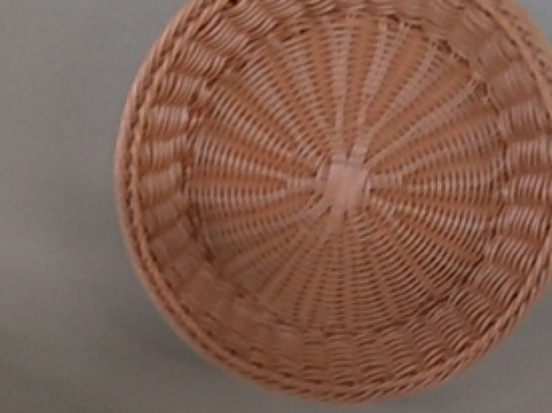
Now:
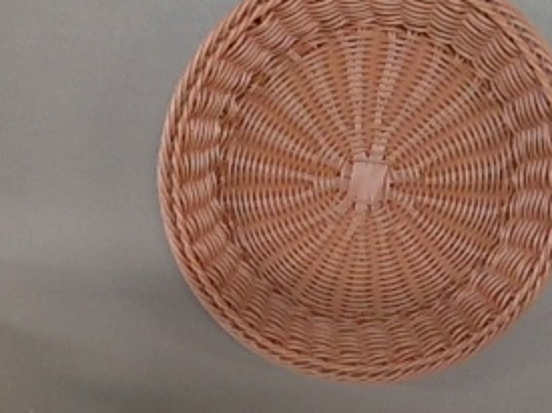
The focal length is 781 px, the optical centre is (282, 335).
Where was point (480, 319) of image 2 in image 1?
[457, 343]
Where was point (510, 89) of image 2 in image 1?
[508, 95]
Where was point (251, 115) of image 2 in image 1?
[223, 103]
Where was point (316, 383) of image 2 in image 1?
[278, 394]
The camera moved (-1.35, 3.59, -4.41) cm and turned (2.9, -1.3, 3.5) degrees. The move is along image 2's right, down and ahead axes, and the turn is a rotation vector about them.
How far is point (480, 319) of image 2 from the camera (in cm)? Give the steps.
In image 1: (457, 343)
Lens distortion: small
With the camera's turn undone = (457, 343) rotated by (-2.9, 1.3, -3.5) degrees = (477, 371)
Disparity in y = 371 - 319 = 52 px
Pixels from centre = 371 - 335 = 36 px
Depth = (focal length × move down - pixels from centre × move ahead) / disparity = (781 × 3.59 - 36 × (-4.41)) / 52 = (2803.79 - (-158.76)) / 52 = 2962.55 / 52 = 57.0 cm
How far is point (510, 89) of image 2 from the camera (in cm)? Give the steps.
In image 1: (508, 95)
Lens distortion: small
With the camera's turn undone = (508, 95) rotated by (-2.9, 1.3, -3.5) degrees = (510, 123)
Disparity in y = 123 - 89 = 34 px
Pixels from centre = 123 - 335 = -212 px
Depth = (focal length × move down - pixels from centre × move ahead) / disparity = (781 × 3.59 - (-212) × (-4.41)) / 34 = (2803.79 - 934.92) / 34 = 1868.87 / 34 = 55.0 cm
